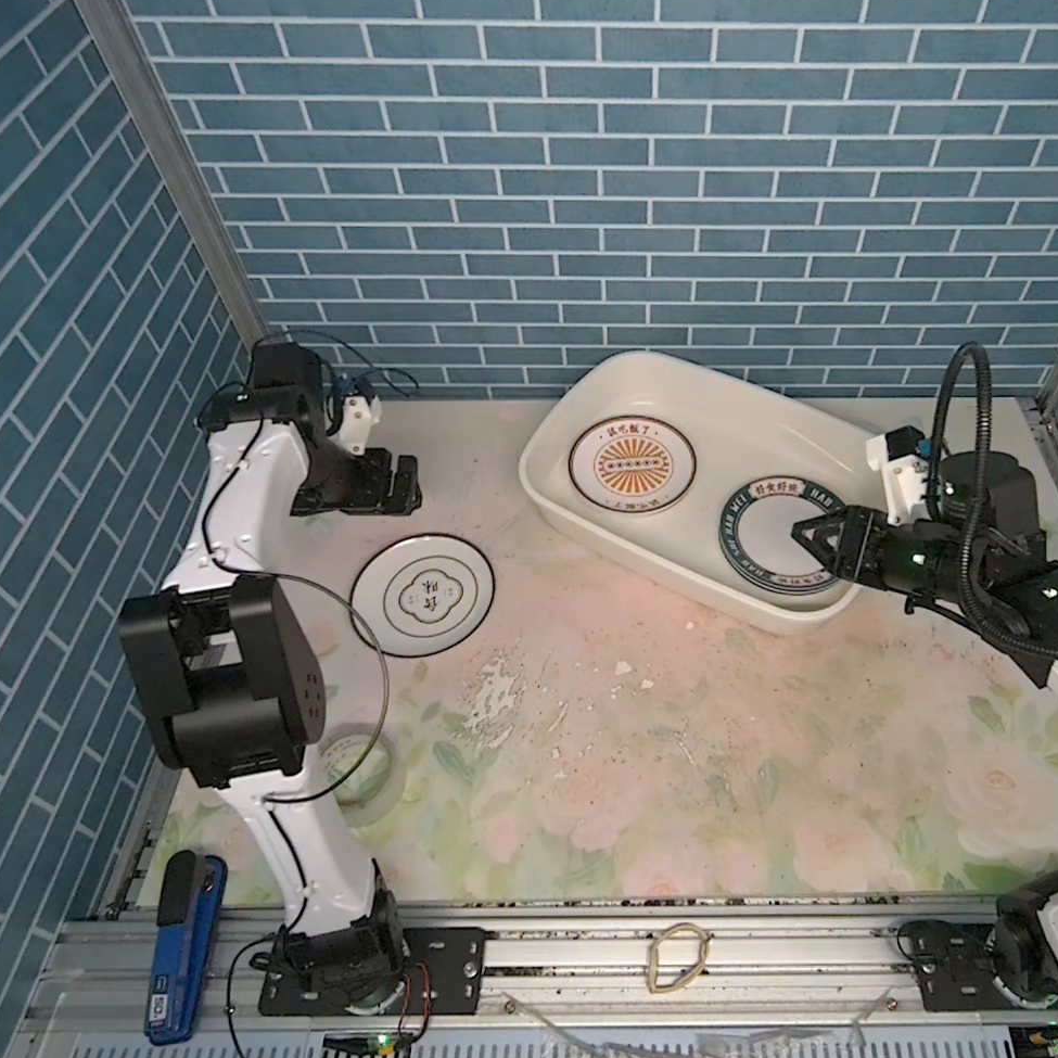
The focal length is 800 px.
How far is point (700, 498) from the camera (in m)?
1.113
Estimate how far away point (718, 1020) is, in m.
0.734
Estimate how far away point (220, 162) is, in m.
0.963
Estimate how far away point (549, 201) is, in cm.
100.9
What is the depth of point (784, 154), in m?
0.956
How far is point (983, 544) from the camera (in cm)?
58.5
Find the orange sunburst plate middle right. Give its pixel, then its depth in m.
(625, 464), 1.137 m
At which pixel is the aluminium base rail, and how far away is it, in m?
(89, 980), 0.758 m
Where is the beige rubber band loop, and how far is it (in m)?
(654, 983), 0.738 m
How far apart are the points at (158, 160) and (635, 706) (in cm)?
84.5
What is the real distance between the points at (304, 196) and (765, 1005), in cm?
103.4
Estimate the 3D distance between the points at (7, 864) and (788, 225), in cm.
105.4
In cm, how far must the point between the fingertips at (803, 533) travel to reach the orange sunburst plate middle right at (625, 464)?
40.4
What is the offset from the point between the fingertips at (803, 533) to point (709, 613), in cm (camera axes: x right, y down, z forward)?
-7.5, 11.6, 21.4
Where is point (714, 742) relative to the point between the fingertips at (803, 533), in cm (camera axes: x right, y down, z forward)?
-7.7, 24.3, 11.4
